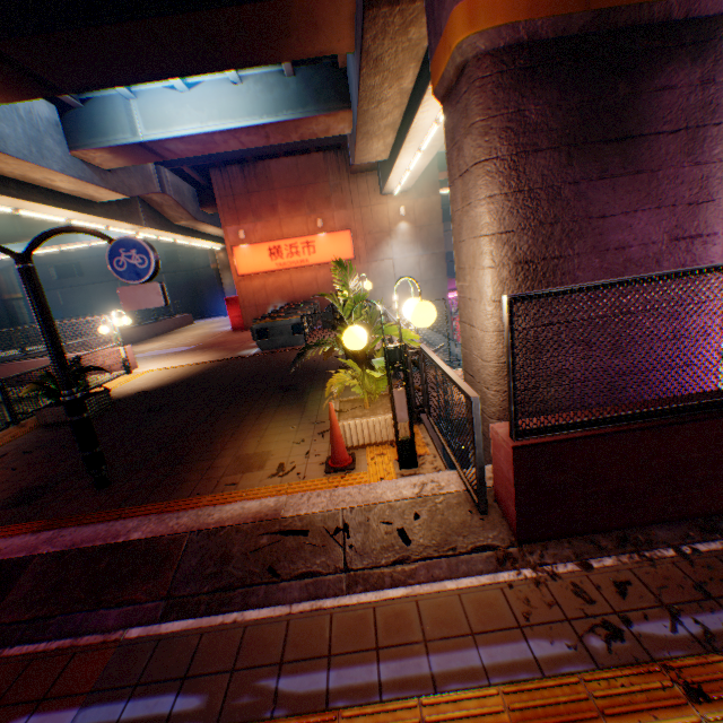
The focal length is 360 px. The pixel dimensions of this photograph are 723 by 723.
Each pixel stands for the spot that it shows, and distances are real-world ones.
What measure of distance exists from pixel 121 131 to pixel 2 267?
31.8 m

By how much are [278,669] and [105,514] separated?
316 centimetres

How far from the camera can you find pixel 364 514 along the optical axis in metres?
3.70

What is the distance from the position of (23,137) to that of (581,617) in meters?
16.1

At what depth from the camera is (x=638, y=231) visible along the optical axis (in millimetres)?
4238

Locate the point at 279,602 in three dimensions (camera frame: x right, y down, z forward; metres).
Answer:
(-0.69, 2.05, 3.07)

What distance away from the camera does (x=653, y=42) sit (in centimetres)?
379

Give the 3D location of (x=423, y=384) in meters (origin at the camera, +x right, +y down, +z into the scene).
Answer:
(0.97, 0.36, 5.68)

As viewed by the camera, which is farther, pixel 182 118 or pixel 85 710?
pixel 182 118

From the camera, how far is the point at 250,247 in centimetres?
2023

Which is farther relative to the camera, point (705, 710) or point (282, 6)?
point (282, 6)

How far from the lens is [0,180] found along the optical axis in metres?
11.1

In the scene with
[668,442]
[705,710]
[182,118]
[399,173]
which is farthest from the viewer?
[399,173]

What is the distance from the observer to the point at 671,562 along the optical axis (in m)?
2.90

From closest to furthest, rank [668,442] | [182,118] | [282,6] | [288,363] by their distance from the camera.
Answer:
[668,442]
[282,6]
[288,363]
[182,118]

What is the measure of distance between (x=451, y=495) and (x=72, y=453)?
6.74m

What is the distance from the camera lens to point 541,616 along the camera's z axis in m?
2.63

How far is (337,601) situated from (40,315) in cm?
481

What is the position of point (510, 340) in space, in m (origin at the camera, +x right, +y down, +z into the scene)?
(1.13, -0.16, 2.76)

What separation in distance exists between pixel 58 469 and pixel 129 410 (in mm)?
2842

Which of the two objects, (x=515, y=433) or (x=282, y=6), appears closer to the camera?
(x=515, y=433)

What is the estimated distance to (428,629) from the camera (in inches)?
104

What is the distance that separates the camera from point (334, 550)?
11.1ft
